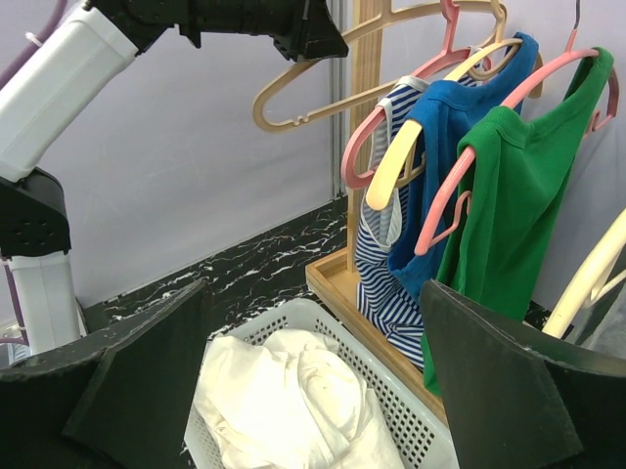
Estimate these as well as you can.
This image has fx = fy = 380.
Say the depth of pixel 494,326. That's 93 millimeters.
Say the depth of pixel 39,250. That's 408 millimeters.
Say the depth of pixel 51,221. That's 399 millimeters.
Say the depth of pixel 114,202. That's 787 millimeters.
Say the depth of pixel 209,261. That's 901 millimeters.
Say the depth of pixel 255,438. That's 489 millimeters.
